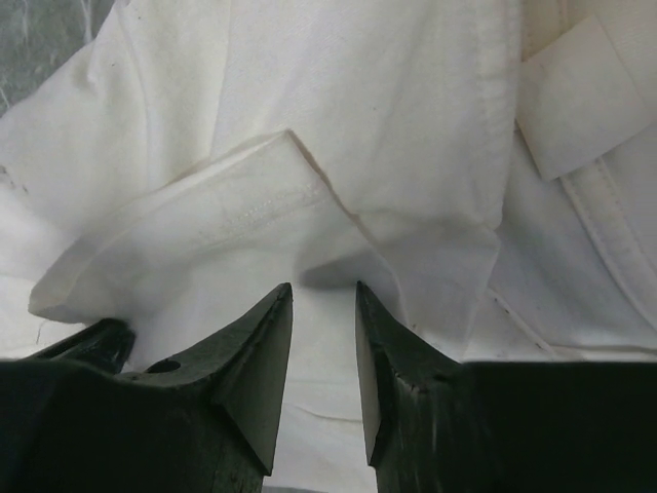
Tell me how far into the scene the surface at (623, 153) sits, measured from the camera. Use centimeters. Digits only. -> 10.4
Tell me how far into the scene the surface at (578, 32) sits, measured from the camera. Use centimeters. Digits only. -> 9.7
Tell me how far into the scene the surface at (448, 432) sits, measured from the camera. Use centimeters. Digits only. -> 4.2
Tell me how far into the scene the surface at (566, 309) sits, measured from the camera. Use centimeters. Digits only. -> 12.8
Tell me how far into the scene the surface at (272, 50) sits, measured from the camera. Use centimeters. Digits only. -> 11.1
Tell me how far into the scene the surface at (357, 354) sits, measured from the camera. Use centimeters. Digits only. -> 15.9
